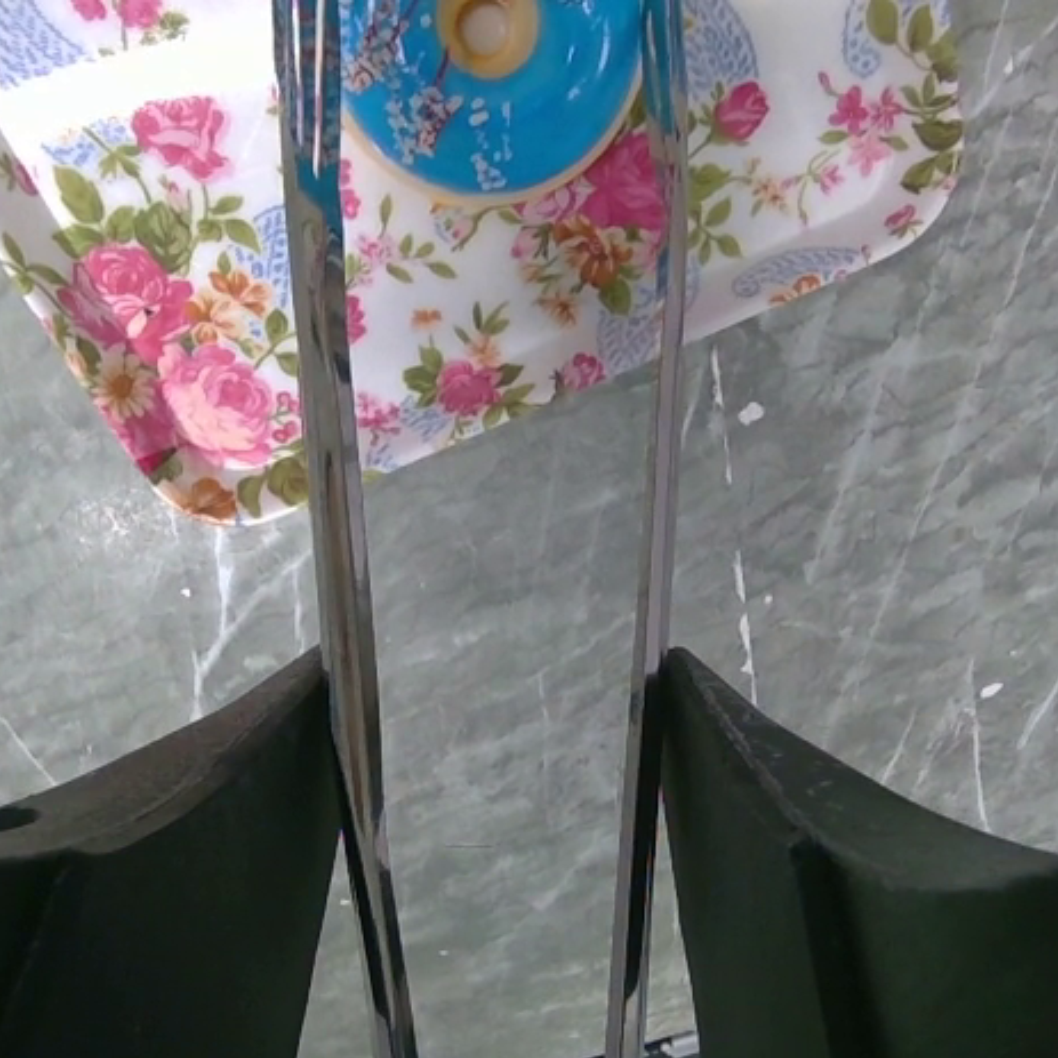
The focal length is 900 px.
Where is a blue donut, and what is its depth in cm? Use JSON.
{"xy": [487, 101], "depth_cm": 17.6}
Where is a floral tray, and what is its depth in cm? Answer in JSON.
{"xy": [101, 131], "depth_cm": 19.4}
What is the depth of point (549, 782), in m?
0.296
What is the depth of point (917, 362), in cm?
25.2
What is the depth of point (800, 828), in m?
0.075
